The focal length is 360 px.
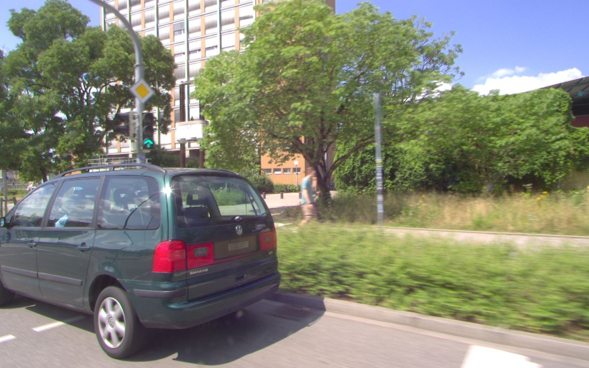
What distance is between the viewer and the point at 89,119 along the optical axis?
114 ft

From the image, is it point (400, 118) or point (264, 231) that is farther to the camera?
point (400, 118)

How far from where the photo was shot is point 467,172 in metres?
18.2

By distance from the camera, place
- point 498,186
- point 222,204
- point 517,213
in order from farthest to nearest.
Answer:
point 498,186
point 517,213
point 222,204

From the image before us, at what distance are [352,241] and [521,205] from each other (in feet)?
28.9

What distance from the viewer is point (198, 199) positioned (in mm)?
2951

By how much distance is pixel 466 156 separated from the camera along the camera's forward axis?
15.6 m

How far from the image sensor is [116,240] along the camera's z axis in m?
3.23

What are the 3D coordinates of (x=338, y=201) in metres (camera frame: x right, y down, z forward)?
(1.88, 0.73, 15.29)

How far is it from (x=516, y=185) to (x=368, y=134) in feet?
29.5

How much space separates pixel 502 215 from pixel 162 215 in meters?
9.48

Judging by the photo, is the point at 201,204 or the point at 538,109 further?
the point at 538,109

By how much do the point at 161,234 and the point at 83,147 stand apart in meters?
37.2

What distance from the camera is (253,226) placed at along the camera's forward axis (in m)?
3.27

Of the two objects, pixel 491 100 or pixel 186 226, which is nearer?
pixel 186 226

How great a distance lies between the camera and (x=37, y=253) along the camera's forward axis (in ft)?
12.6

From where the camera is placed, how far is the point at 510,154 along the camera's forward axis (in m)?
15.5

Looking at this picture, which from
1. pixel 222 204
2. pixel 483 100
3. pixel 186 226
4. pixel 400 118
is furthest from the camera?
pixel 483 100

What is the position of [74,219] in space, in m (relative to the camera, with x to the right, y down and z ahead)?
(-2.52, 0.39, 4.07)

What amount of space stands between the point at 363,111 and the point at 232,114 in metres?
8.72

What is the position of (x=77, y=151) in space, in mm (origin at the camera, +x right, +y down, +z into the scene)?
(-21627, -3120, 35430)

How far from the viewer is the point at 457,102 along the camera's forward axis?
11.7 m

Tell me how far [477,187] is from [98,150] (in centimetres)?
3370
